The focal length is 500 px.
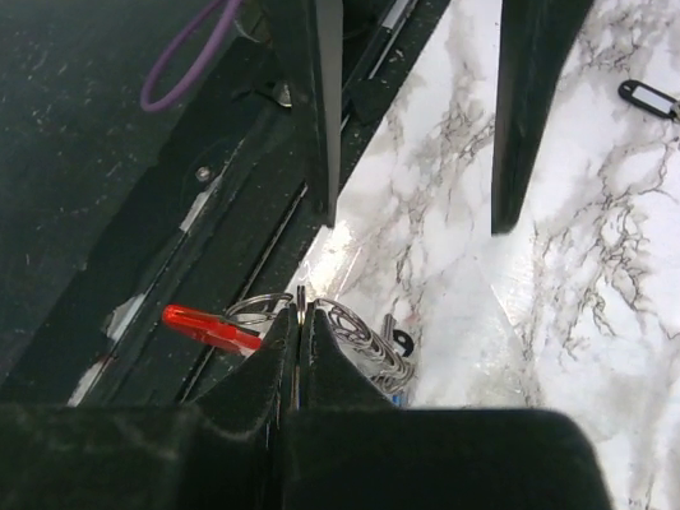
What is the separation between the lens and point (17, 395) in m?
0.35

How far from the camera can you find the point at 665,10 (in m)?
0.43

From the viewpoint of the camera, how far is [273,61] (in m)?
0.44

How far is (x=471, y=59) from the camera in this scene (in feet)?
1.40

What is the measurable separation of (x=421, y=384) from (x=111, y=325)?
0.23 m

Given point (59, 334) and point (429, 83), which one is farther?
point (429, 83)

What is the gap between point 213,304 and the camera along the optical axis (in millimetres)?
372

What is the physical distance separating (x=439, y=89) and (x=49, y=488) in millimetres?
428

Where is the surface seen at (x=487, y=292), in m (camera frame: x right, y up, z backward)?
(0.105, -0.027, -0.358)

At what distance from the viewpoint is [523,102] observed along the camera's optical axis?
0.378 feet

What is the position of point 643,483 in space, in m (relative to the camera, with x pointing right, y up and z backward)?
(0.188, -0.141, -0.311)

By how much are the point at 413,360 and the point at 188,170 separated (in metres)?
0.23

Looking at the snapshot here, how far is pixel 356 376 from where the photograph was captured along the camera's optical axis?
96 mm

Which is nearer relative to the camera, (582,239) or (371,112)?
(582,239)

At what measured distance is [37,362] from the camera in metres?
0.36

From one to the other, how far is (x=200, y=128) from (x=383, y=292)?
20.9cm

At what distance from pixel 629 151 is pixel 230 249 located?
0.32 m

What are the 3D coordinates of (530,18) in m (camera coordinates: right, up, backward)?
(0.040, 0.050, -0.107)

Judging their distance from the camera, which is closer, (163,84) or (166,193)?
(166,193)

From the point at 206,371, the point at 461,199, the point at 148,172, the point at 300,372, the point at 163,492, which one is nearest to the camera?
the point at 163,492

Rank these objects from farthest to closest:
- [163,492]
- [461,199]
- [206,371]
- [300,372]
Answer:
1. [461,199]
2. [206,371]
3. [300,372]
4. [163,492]

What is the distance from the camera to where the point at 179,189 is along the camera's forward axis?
402mm

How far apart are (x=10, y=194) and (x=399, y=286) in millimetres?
335
